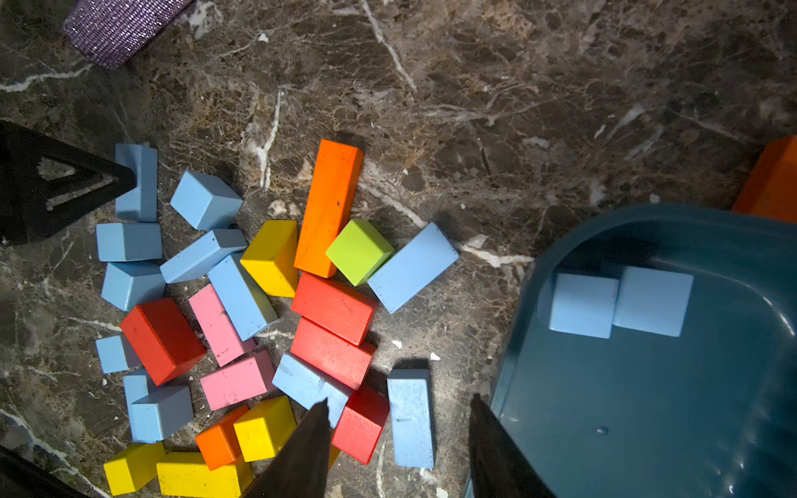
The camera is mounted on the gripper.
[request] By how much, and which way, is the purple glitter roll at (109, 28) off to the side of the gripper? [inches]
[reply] Probably 9 in left.
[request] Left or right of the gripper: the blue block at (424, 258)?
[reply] Confirmed: right.
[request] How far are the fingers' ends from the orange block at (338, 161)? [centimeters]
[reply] About 15 cm.
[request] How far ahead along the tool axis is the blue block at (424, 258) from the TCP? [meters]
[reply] Around 0.10 m to go.
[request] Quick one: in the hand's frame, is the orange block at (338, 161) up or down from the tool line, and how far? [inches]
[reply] You'd move 2 in up.
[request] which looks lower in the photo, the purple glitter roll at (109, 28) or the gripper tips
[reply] The gripper tips are lower in the photo.
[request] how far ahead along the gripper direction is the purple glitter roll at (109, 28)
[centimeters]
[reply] About 20 cm along the axis.
